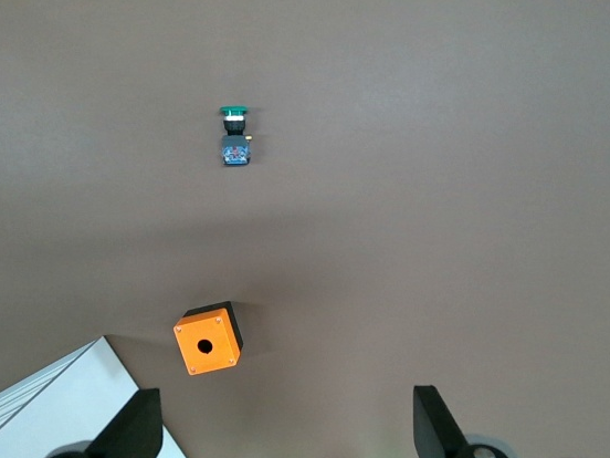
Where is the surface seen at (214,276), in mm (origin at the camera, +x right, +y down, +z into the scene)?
(-137, 72, 654)

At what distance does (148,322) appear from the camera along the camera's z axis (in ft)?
2.205

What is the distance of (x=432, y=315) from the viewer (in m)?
0.652

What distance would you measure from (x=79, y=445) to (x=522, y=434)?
2.163 feet

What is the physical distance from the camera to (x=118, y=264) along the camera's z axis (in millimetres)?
656

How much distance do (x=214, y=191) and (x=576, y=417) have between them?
2.235ft

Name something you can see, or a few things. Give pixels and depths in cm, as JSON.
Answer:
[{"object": "orange box", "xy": [208, 340], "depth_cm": 61.9}]

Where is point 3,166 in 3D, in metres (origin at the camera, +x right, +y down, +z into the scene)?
(-0.441, -0.091, 0.634)

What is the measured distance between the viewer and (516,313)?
646mm

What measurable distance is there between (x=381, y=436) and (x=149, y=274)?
457 mm

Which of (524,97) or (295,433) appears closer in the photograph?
(524,97)

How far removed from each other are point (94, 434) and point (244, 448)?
0.836 ft

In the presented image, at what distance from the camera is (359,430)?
695mm

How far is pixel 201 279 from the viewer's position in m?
0.655

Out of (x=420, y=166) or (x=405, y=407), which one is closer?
(x=420, y=166)

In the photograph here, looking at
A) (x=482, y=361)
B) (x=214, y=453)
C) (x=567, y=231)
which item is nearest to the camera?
(x=567, y=231)

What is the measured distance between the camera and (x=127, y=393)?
2.156 ft

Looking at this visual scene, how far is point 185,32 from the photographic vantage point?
23.17 inches
